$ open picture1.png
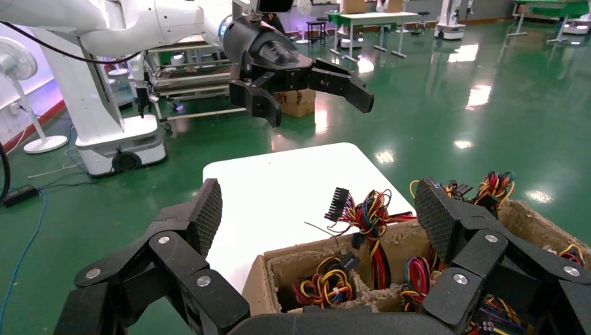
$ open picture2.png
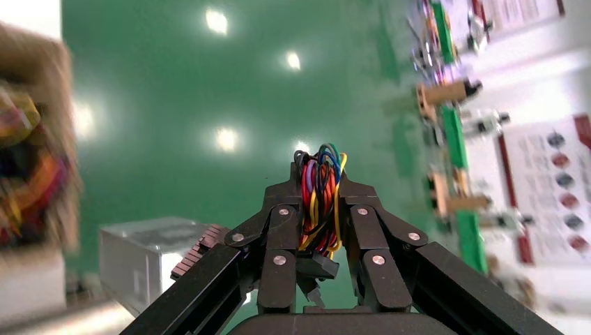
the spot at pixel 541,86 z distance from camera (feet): 19.2
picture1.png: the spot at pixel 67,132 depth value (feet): 9.2
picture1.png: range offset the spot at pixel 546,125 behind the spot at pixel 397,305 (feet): 7.5
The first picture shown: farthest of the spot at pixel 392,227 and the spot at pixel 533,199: spot at pixel 533,199
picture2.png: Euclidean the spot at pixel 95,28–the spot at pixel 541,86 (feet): 24.0
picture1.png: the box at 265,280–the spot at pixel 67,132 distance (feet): 10.7
